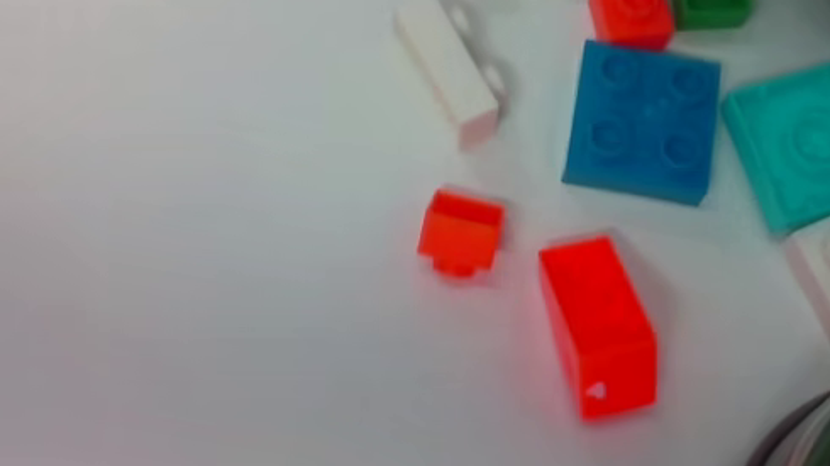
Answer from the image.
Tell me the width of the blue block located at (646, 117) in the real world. That'd be about 3.1 cm.
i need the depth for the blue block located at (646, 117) I'd say 22.3 cm.
